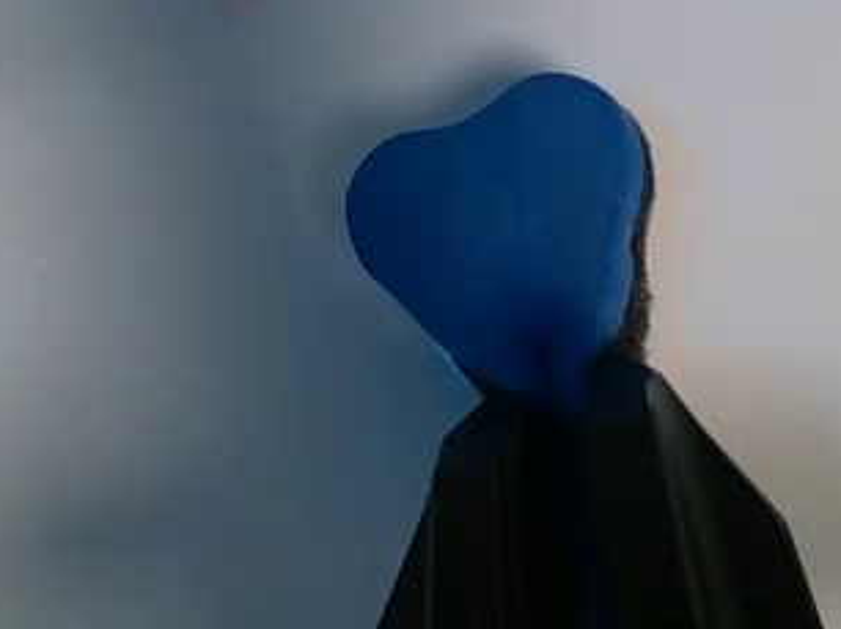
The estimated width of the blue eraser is four centimetres.
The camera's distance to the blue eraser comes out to fourteen centimetres.
